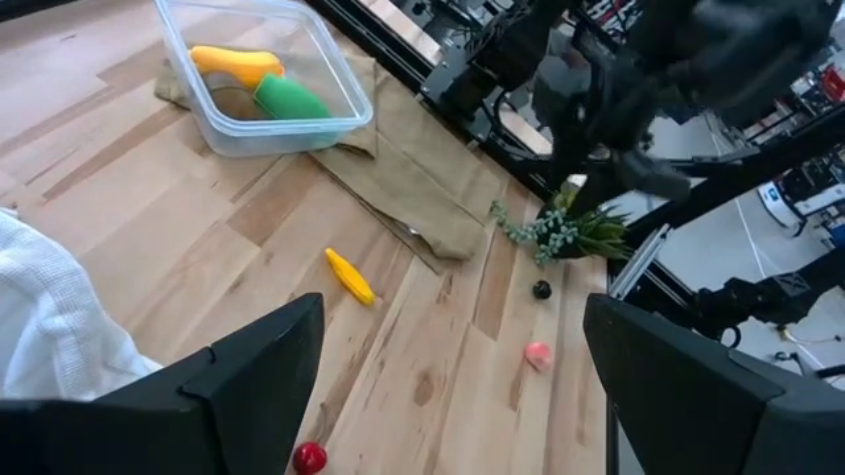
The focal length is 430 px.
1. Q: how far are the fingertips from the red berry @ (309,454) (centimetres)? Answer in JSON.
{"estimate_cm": 25.2}
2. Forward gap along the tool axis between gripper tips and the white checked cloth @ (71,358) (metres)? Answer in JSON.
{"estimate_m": 0.089}
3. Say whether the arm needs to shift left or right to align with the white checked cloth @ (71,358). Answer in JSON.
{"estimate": "left"}
